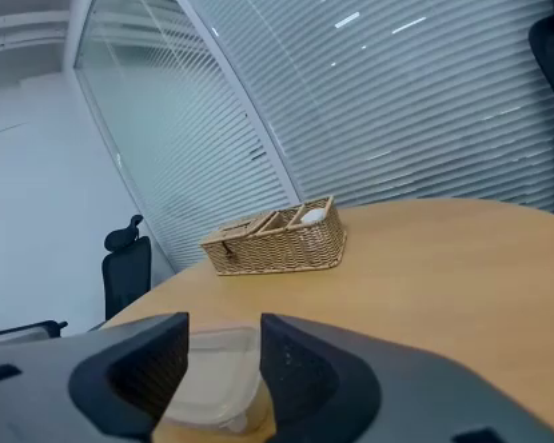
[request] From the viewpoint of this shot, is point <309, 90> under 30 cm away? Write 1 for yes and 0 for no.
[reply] 0
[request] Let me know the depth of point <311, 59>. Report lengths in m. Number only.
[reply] 0.455
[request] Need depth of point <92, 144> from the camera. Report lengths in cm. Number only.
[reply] 103.7
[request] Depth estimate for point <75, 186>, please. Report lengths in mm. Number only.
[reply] 943
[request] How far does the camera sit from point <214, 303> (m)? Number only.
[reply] 0.386
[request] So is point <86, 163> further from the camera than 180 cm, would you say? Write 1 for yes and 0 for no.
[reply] 0
